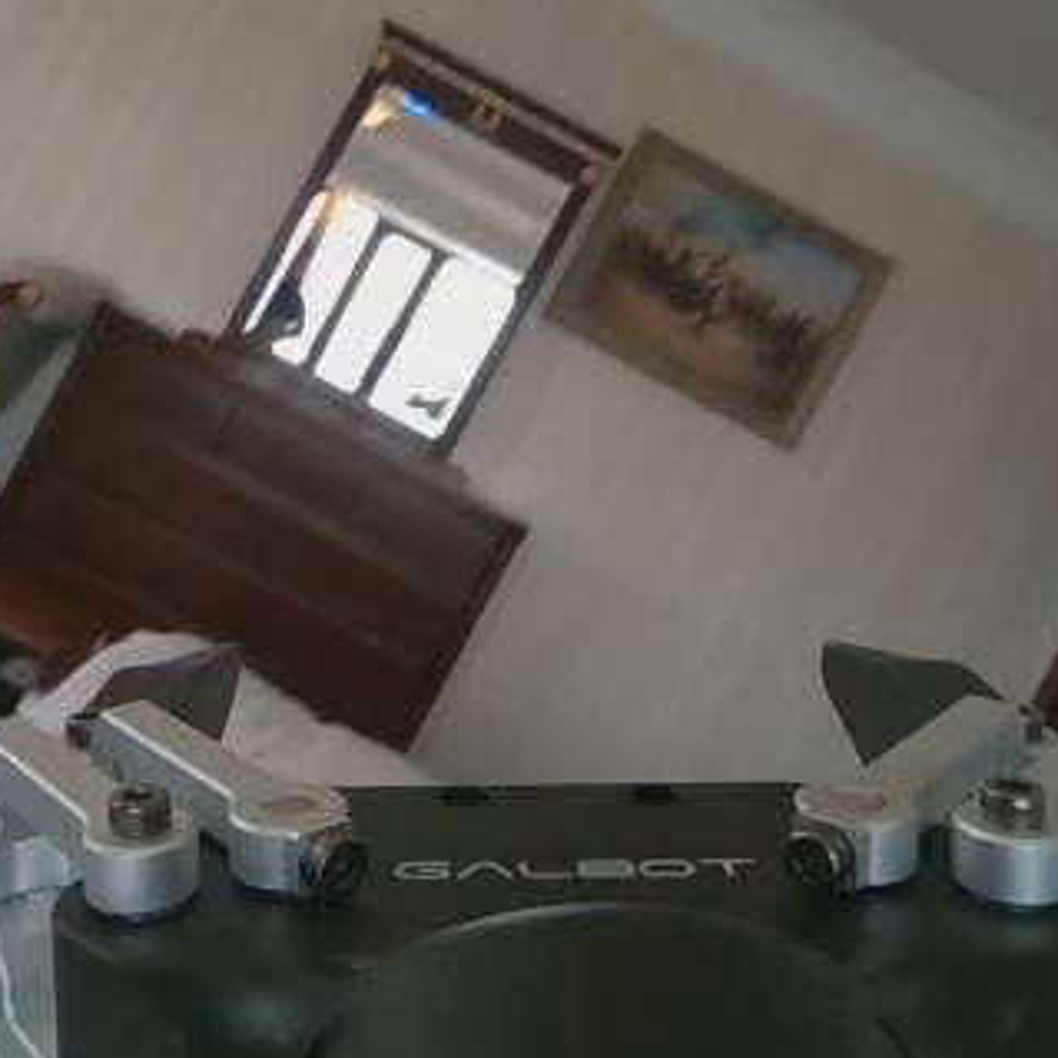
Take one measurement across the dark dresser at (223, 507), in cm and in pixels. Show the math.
Physical size ~ 111.3 cm
Opposite edges: (46, 415), (467, 635)
Apparent size = sqrt((467 - 46)**2 + (635 - 415)**2) = 475 px
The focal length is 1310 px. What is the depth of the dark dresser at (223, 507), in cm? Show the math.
Depth = focal length * physical size / apparent size = 1310 * 111.3 / 475 = 307.0 cm
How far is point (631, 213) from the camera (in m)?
3.566
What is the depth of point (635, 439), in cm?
357.6
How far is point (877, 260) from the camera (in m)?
3.596
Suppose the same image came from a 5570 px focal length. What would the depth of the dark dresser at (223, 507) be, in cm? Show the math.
Depth = focal length * physical size / apparent size = 5570 * 111.3 / 475 = 1305.1 cm
